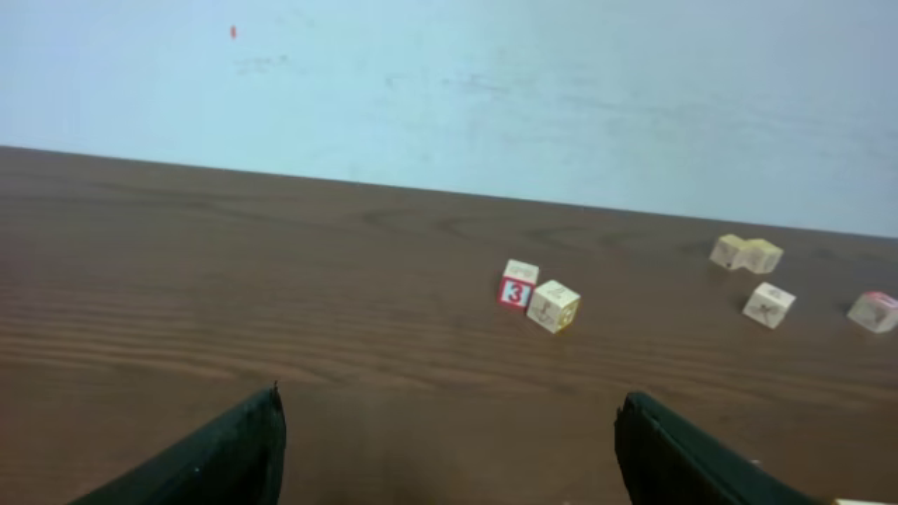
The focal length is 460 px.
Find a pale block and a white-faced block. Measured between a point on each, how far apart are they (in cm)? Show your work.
Pale block: pixel (874, 309), depth ≈ 45.6 cm
White-faced block: pixel (768, 303), depth ≈ 43.6 cm
Gap in the image plane ≈ 12.3 cm
Depth gap = 45.6 - 43.6 = 2.0 cm
Distance = √(gap in the image plane² + depth gap²) = √(12.3² + 2.0²) = 12.5 cm
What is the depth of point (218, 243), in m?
0.44
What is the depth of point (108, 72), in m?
0.53
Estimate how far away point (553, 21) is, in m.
0.52
